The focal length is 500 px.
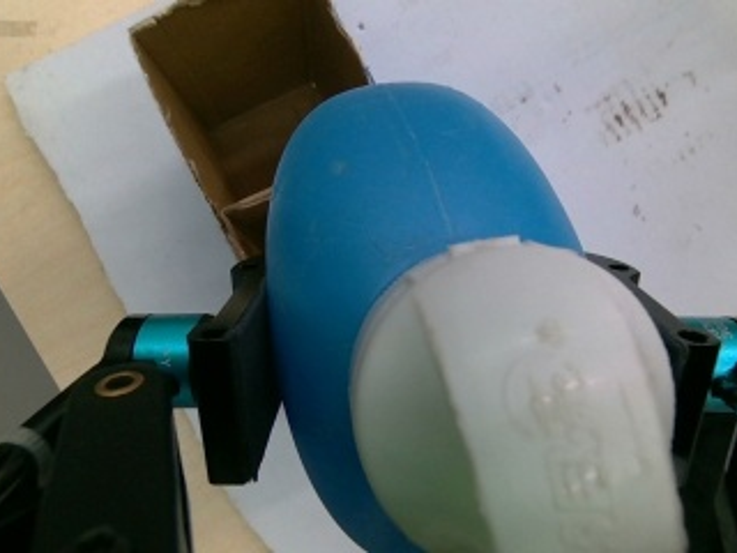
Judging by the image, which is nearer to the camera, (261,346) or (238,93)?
(261,346)

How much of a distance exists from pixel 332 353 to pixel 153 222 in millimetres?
372

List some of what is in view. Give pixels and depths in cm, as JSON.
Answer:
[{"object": "blue bottle", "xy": [404, 231], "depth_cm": 8.0}]

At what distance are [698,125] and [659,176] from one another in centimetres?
6.0

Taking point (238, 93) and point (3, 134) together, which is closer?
point (238, 93)

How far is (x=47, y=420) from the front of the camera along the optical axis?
7.2cm

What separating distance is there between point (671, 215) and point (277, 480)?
40.5 cm

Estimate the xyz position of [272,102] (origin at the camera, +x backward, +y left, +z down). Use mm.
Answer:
(-401, 76, -139)

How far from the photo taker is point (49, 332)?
41.9 centimetres

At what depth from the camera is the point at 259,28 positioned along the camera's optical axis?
304 mm

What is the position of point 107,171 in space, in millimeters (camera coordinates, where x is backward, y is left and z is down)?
(-407, 210, -84)

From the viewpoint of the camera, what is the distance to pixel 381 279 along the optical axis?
0.255 ft

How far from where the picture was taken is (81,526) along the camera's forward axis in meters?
0.051

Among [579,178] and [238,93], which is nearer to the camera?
[238,93]

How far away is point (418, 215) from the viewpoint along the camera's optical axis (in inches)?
3.17

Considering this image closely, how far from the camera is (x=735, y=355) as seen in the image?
81mm

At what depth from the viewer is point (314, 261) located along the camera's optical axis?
8.4 centimetres

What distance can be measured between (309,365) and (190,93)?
12.01 inches
